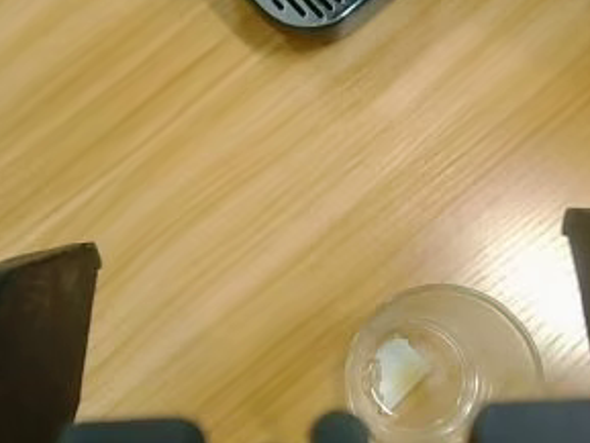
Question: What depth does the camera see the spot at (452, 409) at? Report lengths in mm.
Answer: About 287 millimetres

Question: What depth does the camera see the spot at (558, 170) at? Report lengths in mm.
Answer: About 312 millimetres

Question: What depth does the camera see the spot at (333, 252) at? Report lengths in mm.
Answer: About 306 millimetres

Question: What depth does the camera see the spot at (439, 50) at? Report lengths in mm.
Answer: About 329 millimetres

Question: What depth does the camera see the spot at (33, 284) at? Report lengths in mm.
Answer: About 100 millimetres

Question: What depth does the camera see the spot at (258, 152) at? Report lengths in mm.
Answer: About 319 millimetres

